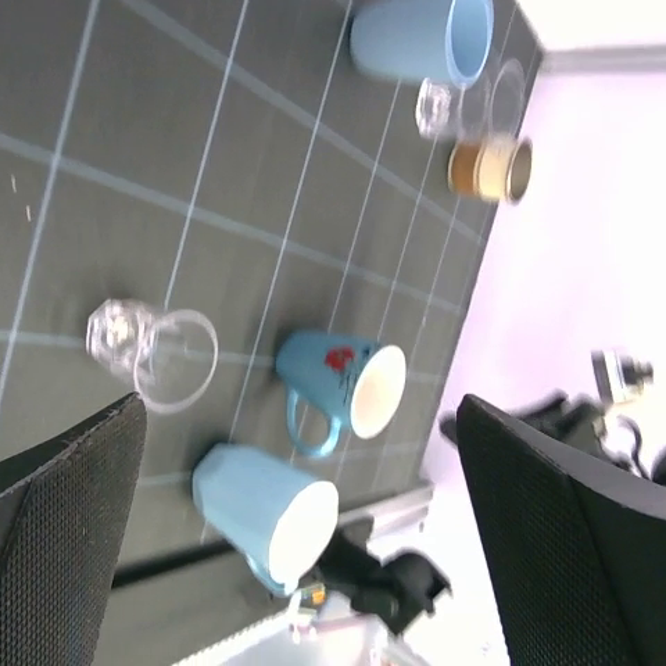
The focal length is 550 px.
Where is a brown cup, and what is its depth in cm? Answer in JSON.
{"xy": [491, 169], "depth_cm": 65.0}
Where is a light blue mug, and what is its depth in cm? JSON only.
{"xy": [353, 378], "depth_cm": 45.1}
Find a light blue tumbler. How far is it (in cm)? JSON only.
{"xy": [411, 40], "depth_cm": 43.8}
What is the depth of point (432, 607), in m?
0.580
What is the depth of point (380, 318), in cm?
65.4
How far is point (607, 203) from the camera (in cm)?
79.4
